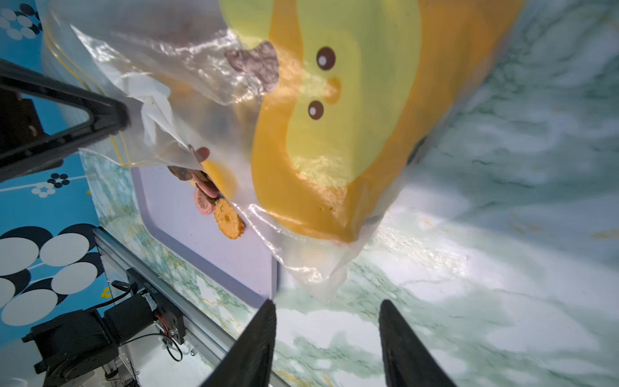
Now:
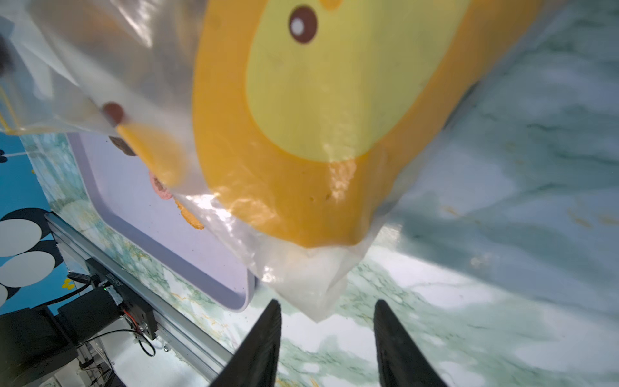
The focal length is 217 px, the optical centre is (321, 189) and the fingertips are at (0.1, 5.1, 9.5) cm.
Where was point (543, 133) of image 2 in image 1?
[483, 166]
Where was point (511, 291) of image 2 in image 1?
[478, 285]
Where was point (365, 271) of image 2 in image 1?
[366, 272]
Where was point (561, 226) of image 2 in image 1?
[505, 233]
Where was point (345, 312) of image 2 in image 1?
[351, 309]
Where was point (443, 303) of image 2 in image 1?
[428, 298]
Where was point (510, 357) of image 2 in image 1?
[483, 342]
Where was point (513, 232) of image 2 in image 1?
[472, 237]
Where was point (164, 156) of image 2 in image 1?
[227, 181]
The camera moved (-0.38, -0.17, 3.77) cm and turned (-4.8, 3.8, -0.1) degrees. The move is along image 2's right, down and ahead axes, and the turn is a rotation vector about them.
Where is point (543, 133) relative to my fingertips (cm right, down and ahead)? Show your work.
In image 1: (483, 166)
Lens distortion: small
With the camera's turn undone = (483, 166) rotated by (4.8, -3.8, 0.1) degrees = (463, 149)
Disparity in x = 463 − 543 = -80 px
Pixels from centre = 463 − 321 = 142 px
Depth = (focal length × move right − pixels from centre × move ahead) / disparity = (217 × (-0.38) − 142 × 3.77) / (-80) = (-82.46 − 535.34) / (-80) = -617.8 / (-80) = 7.7 cm
Right of the camera = (x − centre x) × depth / focal length = (543 − 321) × 7.7 / 217 = 7.9 cm
Down from the camera = (y − centre y) × depth / focal length = (133 − 189) × 7.7 / 217 = -2.0 cm
From the fingertips = (right, down, depth) − fingertips = (7.9, -2.0, 7.7) − (0.1, 5.1, 9.5) = (7.8, -7.1, -1.8) cm
Between the fingers? no
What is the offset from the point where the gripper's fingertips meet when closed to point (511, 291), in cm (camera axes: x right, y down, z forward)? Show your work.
In image 1: (478, 285)
Lens distortion: small
With the camera's turn undone = (478, 285) rotated by (4.8, -3.8, 0.1) degrees = (452, 261)
Disparity in x = 452 − 511 = -59 px
Pixels from centre = 452 − 321 = 131 px
Depth = (focal length × move right − pixels from centre × move ahead) / disparity = (217 × (-0.38) − 131 × 3.77) / (-59) = (-82.46 − 493.87) / (-59) = -576.33 / (-59) = 9.8 cm
Right of the camera ≈ 8.6 cm
Down from the camera ≈ 4.3 cm
From the fingertips = (right, down, depth) − fingertips = (8.6, 4.3, 9.8) − (0.1, 5.1, 9.5) = (8.5, -0.8, 0.3) cm
Between the fingers? no
